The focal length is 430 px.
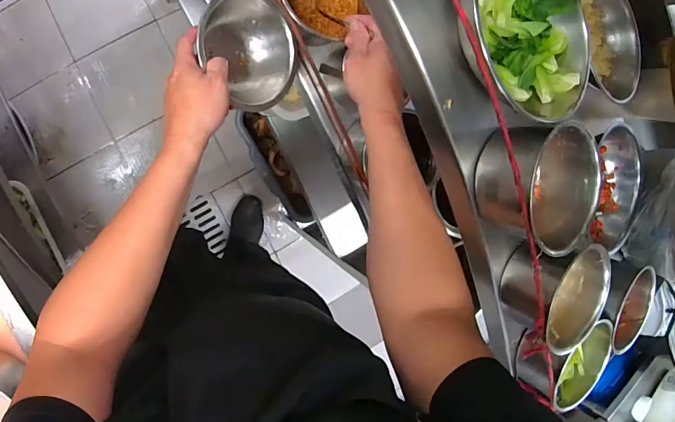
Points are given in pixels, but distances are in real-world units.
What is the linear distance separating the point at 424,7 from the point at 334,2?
0.295 metres

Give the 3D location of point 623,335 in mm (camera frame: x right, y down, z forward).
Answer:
(448, 191, 533)

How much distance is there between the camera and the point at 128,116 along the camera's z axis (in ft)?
4.255

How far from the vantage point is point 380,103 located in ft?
1.573

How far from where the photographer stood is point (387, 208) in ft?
1.520

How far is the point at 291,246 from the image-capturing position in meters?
1.651

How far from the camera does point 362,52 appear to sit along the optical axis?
0.476 metres

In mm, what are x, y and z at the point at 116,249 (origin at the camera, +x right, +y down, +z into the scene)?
(-201, 38, 357)

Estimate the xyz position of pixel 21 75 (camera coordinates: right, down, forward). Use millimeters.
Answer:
(-1046, -456, 1109)

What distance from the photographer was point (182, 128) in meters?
0.410

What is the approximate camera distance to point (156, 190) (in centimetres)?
39.0

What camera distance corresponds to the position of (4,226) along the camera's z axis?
66.9 cm

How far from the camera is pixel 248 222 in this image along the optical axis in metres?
1.522
